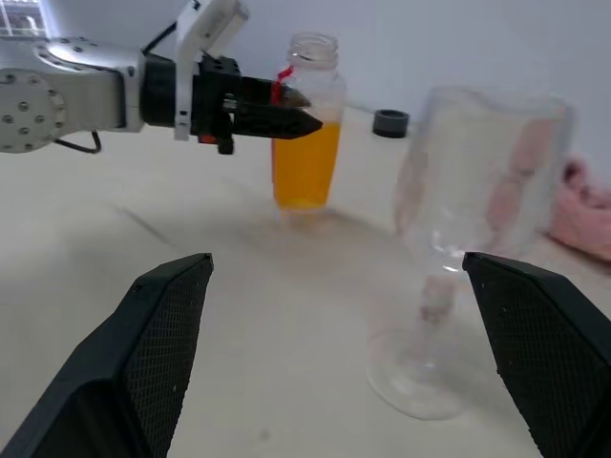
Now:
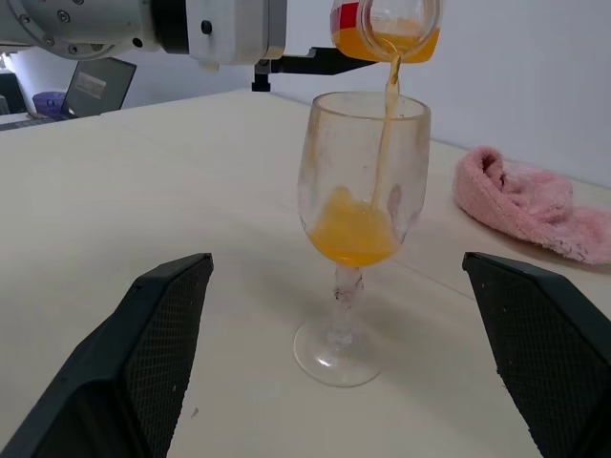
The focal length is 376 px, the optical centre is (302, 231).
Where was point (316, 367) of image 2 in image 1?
[395, 393]
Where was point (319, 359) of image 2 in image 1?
[394, 382]
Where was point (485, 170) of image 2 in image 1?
[567, 181]
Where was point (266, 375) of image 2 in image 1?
[341, 398]
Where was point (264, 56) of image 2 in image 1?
moved
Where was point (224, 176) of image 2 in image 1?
hidden
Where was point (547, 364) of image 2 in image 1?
on the gripper
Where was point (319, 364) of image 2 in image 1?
[398, 389]
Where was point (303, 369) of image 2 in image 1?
[380, 394]
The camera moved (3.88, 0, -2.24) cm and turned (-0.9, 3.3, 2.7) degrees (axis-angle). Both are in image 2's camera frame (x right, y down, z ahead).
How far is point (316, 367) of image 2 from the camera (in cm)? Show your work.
Match in image 1: (395, 393)
Lens distortion: small
Without the rotation = (395, 393) rotated by (0.9, -3.3, -2.7) degrees = (379, 380)
Disparity in x = 379 - 316 = 63 px
Pixels from centre = 379 - 302 = 77 px
Depth = (focal length * move right - pixels from centre * move ahead) / disparity = (376 * 3.88 - 77 * (-2.24)) / 63 = (1458.88 - (-172.48)) / 63 = 1631.36 / 63 = 25.9 cm
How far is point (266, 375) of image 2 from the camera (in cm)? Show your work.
Match in image 1: (341, 398)
Lens distortion: small
Without the rotation = (341, 398) rotated by (0.9, -3.3, -2.7) degrees = (327, 389)
Disparity in x = 327 - 266 = 61 px
Pixels from centre = 327 - 302 = 25 px
Depth = (focal length * move right - pixels from centre * move ahead) / disparity = (376 * 3.88 - 25 * (-2.24)) / 61 = (1458.88 - (-56)) / 61 = 1514.88 / 61 = 24.8 cm
